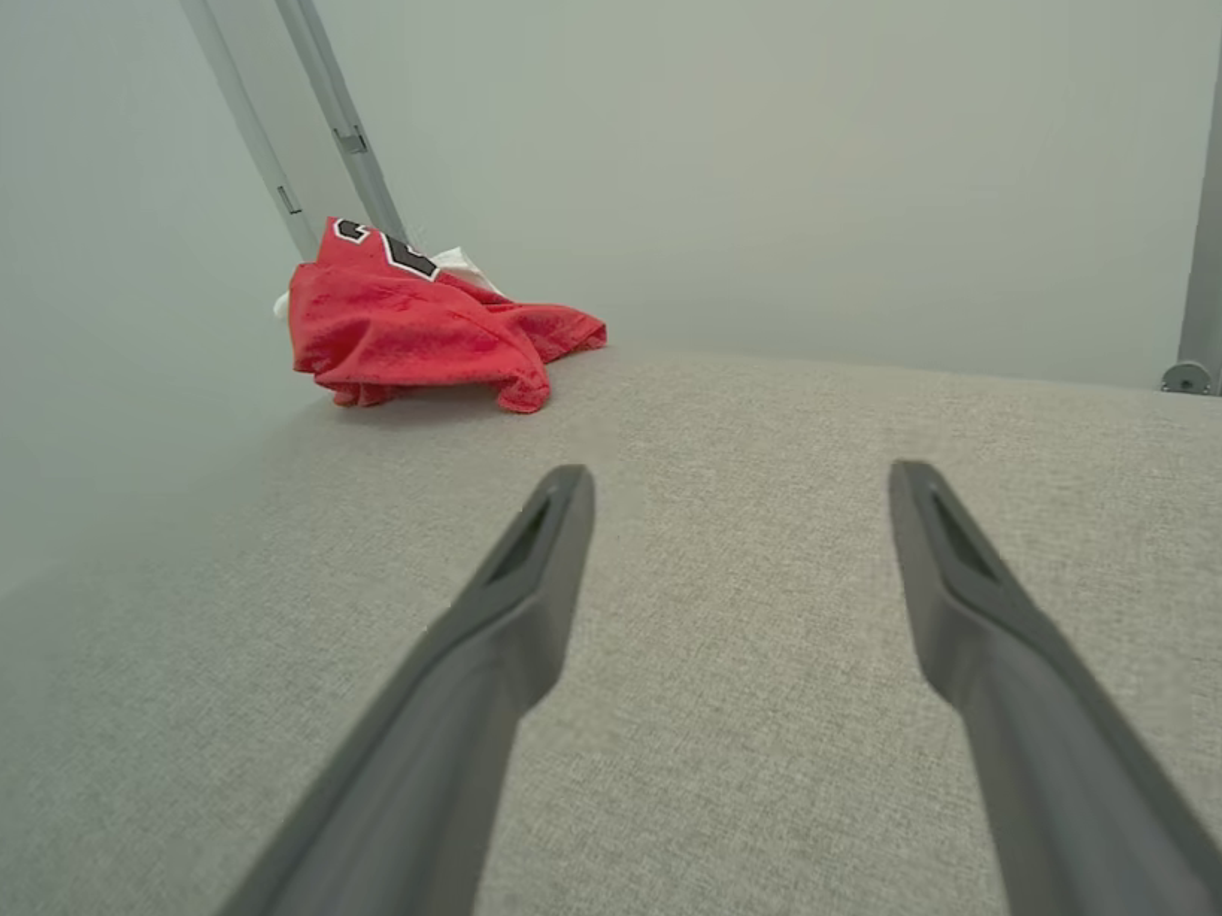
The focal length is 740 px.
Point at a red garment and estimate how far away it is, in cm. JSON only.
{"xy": [397, 325], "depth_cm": 44.7}
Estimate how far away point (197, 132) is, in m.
0.829
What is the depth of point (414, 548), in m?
0.358
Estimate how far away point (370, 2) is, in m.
0.869
